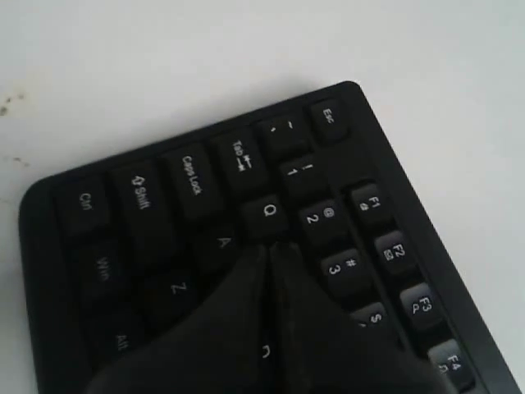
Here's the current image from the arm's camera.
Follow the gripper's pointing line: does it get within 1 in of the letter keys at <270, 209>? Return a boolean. true
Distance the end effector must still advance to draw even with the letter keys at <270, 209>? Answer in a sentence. Counting only the direction the gripper points, the letter keys at <270, 209> is ahead of the jaw tips by 3.1 cm.
